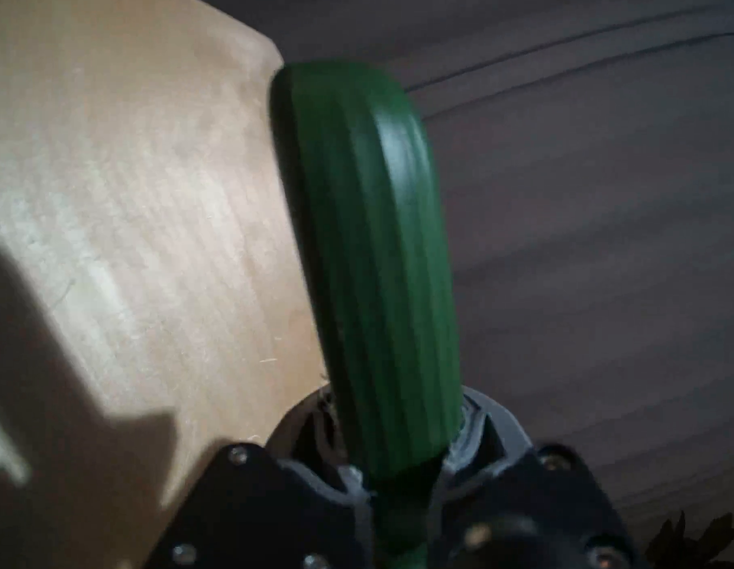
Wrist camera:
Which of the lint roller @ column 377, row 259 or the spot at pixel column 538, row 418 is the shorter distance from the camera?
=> The lint roller @ column 377, row 259
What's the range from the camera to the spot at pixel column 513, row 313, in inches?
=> 43.4 inches
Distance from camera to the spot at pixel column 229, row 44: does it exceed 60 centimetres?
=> Nope
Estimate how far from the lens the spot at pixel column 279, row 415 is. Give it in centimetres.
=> 21.7 centimetres
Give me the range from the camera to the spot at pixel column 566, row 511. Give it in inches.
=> 2.5 inches
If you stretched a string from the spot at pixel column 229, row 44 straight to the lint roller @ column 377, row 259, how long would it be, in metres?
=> 0.293 metres
